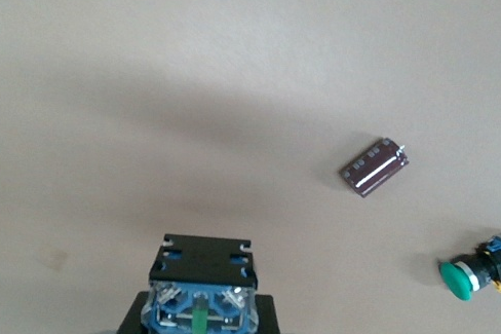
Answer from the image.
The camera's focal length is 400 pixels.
Need the brown cylinder's length. (Unit: m) Number only.
0.054
Teleop here, how wide is the brown cylinder so I can set the jaws in m? Number only.
0.032
Can you estimate how far the yellow button at (x=201, y=308) is from the green-capped button at (x=489, y=266) in m? Number only.
0.349
I need to know which of the brown cylinder and the yellow button at (x=201, y=308) is farther from the camera.
brown cylinder
